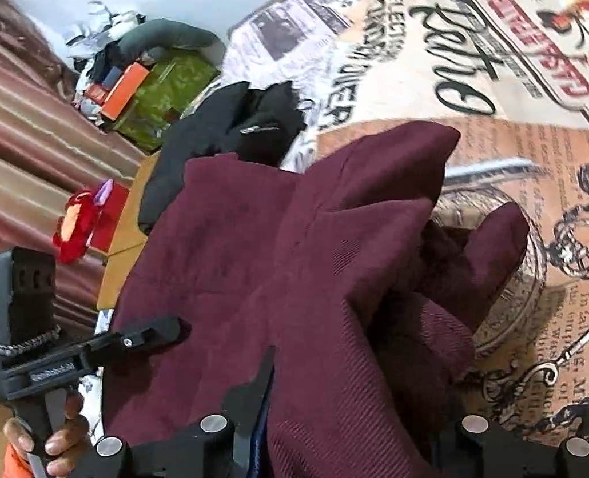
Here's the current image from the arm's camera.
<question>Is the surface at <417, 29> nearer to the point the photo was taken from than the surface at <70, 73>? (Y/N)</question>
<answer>Y</answer>
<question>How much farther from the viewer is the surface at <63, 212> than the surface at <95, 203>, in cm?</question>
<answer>Roughly 38.4 centimetres.</answer>
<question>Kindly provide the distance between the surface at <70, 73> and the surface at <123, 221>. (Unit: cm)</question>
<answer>approx 151.1 centimetres</answer>
